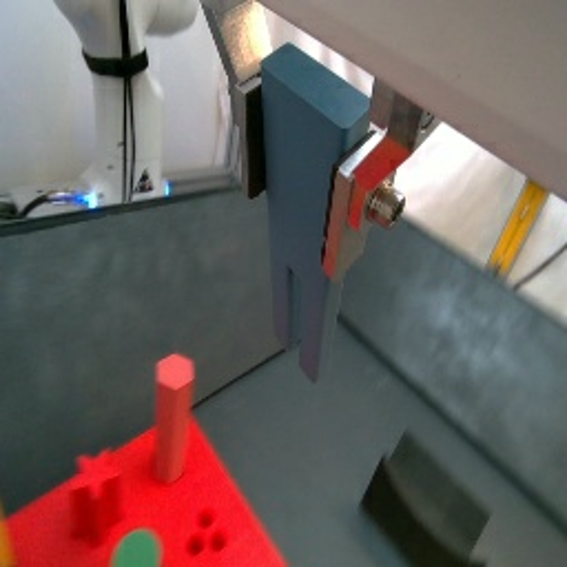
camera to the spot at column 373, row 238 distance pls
70.5 cm
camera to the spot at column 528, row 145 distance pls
5.9 cm
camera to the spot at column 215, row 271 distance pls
50.9 cm
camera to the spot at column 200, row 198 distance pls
52.9 cm
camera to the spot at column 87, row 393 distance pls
38.1 cm
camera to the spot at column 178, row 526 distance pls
31.7 cm
